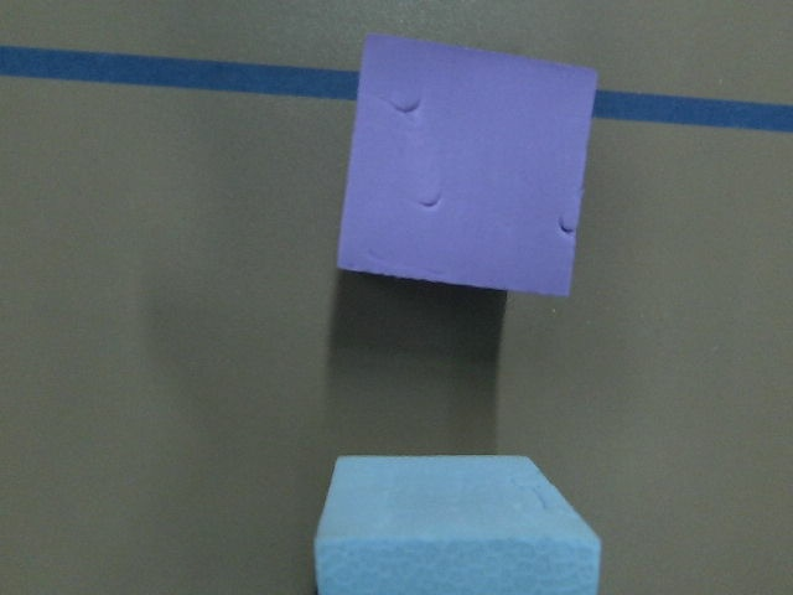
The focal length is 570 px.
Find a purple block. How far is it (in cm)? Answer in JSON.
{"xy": [468, 158], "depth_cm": 14.7}
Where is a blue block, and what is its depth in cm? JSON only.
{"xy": [411, 526], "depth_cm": 12.4}
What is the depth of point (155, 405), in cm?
20.2
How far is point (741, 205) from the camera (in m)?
0.21
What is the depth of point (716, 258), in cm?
21.5
